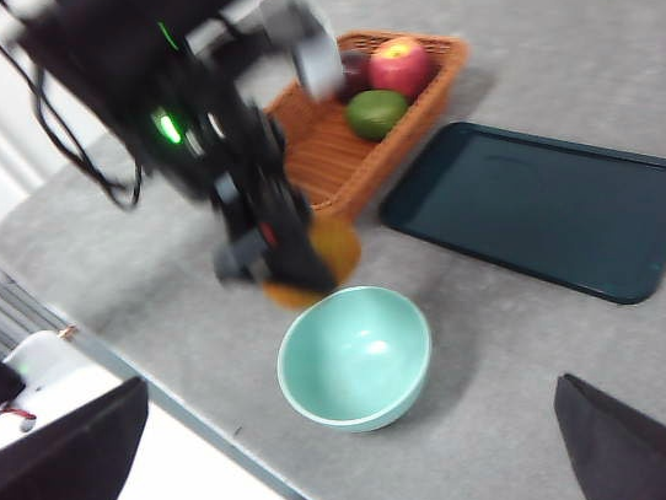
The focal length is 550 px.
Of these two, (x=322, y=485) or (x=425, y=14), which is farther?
(x=425, y=14)

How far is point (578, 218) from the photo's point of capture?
0.498 meters

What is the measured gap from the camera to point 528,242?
1.633 ft

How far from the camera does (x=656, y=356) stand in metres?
0.402

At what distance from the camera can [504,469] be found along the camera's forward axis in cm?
38.6

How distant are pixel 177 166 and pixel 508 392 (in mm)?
291

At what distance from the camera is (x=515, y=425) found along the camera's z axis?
403 millimetres

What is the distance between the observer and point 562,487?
1.206ft

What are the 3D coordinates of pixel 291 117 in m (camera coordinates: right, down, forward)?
(-0.050, -0.161, 0.675)

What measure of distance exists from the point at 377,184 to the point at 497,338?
0.222 meters

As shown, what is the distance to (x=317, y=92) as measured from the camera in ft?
1.057

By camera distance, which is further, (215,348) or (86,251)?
(86,251)

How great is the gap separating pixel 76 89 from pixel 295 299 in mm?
175

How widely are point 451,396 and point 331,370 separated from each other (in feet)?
0.333

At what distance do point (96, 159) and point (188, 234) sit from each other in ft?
0.893

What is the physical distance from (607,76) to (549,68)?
0.067 metres

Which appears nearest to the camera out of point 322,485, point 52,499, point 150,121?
point 52,499

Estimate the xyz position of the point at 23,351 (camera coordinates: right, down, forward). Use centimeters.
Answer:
(-33.2, 11.0, 60.9)

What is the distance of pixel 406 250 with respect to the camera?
21.37 inches

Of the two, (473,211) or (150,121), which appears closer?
(150,121)

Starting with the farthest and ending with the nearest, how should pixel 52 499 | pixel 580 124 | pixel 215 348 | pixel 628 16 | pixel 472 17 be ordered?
1. pixel 472 17
2. pixel 628 16
3. pixel 580 124
4. pixel 215 348
5. pixel 52 499

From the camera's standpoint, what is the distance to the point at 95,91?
0.276 m

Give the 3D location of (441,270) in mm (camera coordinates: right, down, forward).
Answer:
(102, 20, 514)
